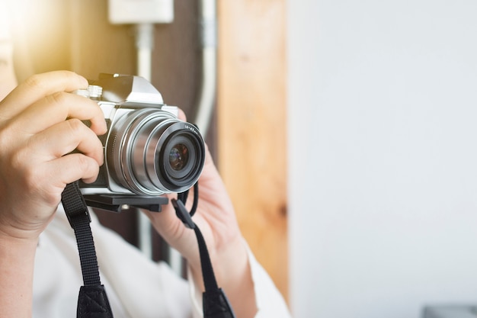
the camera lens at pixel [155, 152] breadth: 5.5 cm
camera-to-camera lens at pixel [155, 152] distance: 52.8 cm
